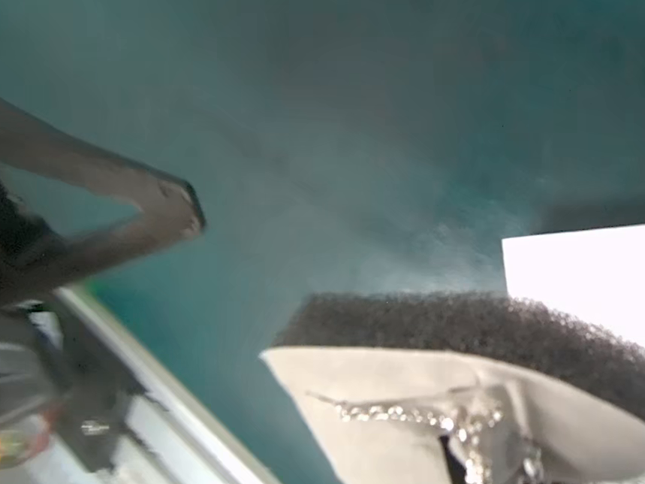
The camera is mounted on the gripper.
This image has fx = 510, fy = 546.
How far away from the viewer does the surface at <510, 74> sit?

23.4 cm

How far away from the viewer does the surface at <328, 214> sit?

30.7 cm

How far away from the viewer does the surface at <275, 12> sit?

33.5 cm

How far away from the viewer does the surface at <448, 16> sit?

25.7 cm

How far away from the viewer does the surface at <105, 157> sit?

14.8 cm

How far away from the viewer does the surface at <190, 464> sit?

37.3 cm

